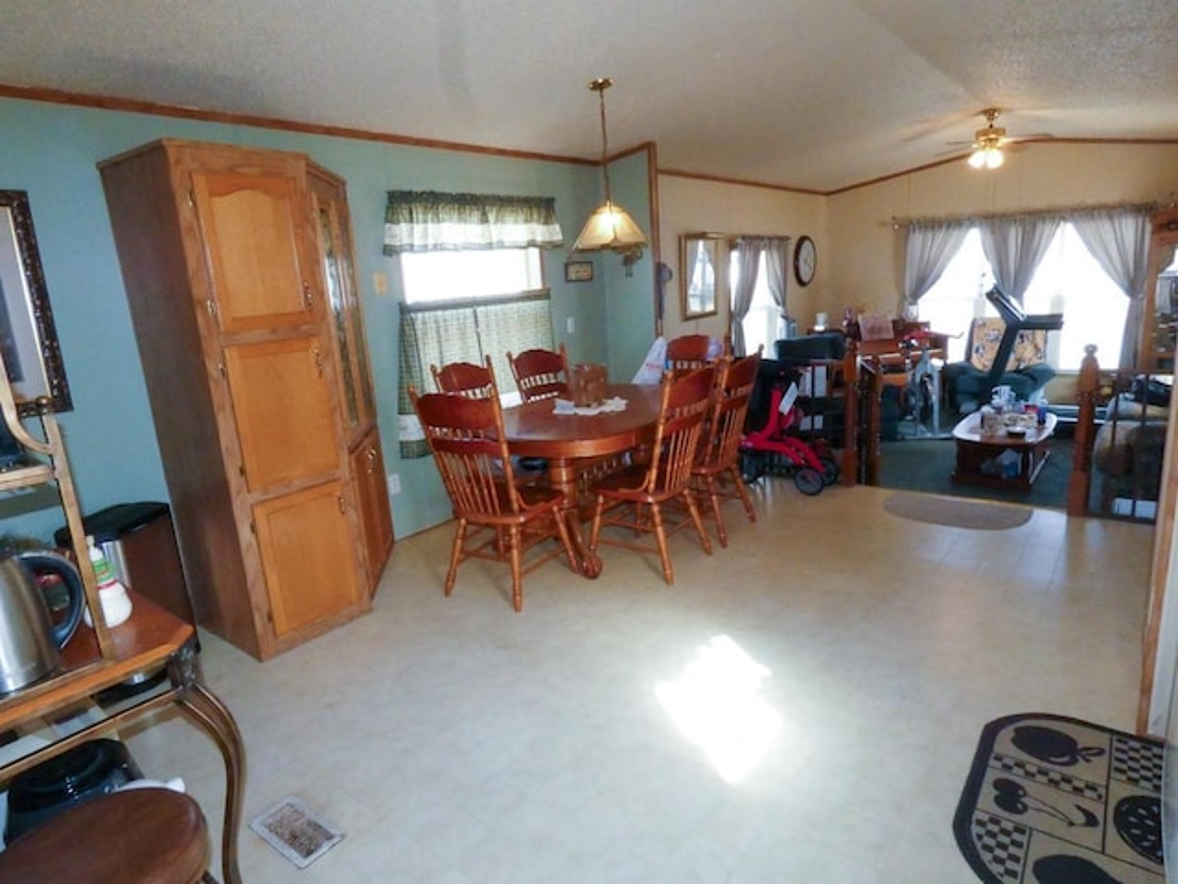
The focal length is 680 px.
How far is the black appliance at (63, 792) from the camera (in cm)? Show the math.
Edges: (2, 840), (139, 770)
Real size ≈ 35.7 cm
Size in the image = sqrt((139 - 2)^2 + (840 - 770)^2) = 154 px
Distance = focal length * real size / size in the image = 680 * 35.7 / 154 = 157.6 cm
